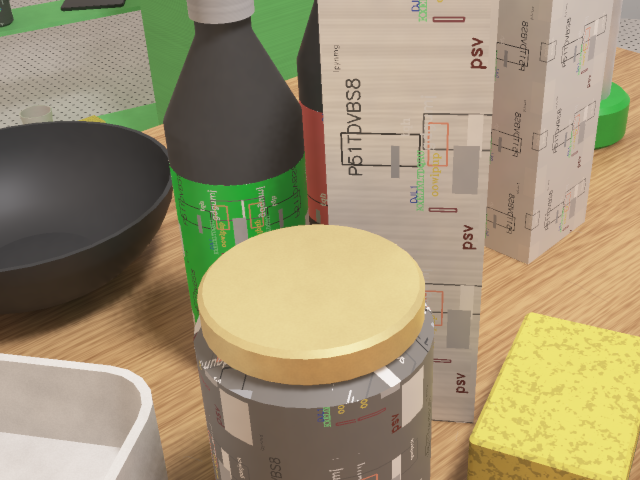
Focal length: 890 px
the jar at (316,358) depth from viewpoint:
29 cm
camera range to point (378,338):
29 cm
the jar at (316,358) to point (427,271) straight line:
13 cm
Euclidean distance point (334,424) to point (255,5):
125 cm
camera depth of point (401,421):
31 cm
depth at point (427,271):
40 cm
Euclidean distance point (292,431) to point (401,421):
4 cm
